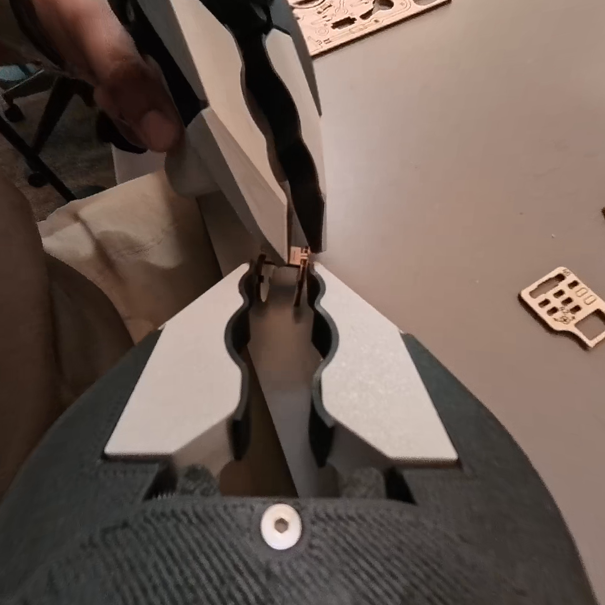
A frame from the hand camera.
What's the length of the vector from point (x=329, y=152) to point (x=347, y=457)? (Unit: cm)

18.1

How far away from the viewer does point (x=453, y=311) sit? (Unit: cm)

16.3

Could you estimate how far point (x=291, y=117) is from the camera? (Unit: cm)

14.9

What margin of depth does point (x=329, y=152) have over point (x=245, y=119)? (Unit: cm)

8.0

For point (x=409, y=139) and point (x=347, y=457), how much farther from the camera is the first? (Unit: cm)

13.5

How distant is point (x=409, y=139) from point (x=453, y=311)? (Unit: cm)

11.4

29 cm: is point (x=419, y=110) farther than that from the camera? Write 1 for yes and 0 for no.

0

